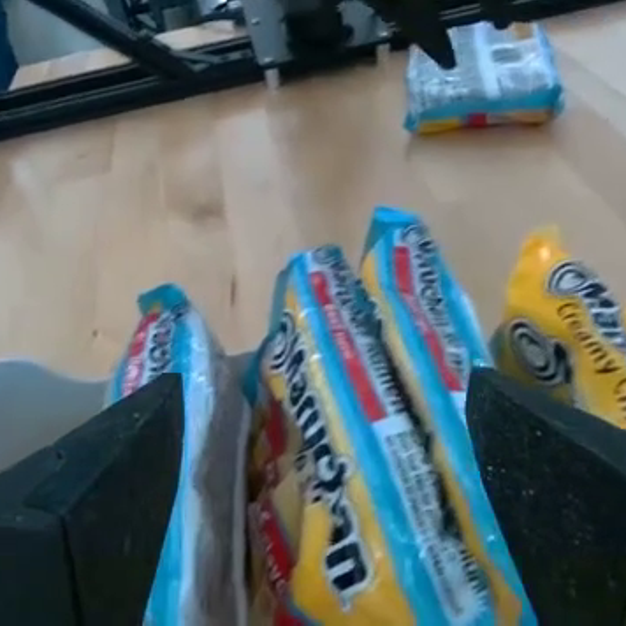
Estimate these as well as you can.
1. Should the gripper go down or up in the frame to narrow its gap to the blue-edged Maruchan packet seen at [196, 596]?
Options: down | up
down
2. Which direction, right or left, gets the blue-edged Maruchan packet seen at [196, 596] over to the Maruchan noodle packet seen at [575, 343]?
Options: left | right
right
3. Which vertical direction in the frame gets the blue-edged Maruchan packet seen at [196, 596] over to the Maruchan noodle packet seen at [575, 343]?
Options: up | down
up
